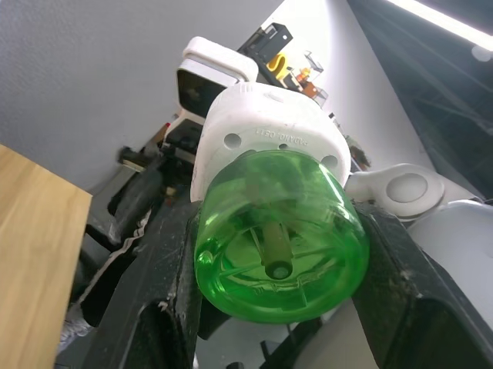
Input: Say the depth of the translucent green liquid bottle. (in cm) No need to be exact. Number only.
Output: 7
Input: How wide is the translucent green liquid bottle, so I know how far to open the claw in cm? No need to be exact. Number only.
Output: 4
